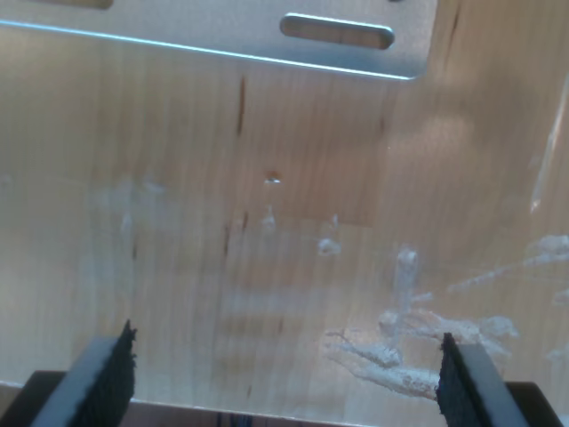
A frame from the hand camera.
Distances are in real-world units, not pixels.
Can you estimate how far pixel (276, 245) is from pixel (231, 134)? -> About 3.6 centimeters, straight-line.
camera to pixel (152, 334) distance pls -> About 17.2 centimeters from the camera.
distance from camera to pixel (255, 114)? -> 15.8 centimeters from the camera.
How far back from the lens is pixel (276, 245)? -> Roughly 16.7 centimeters.
Along the viewing direction, how far away is pixel (473, 116)? -> Pixel (473, 116) sits about 16.0 centimeters away.
Find the depth of pixel (231, 134). -> Its depth is about 15.9 centimeters.
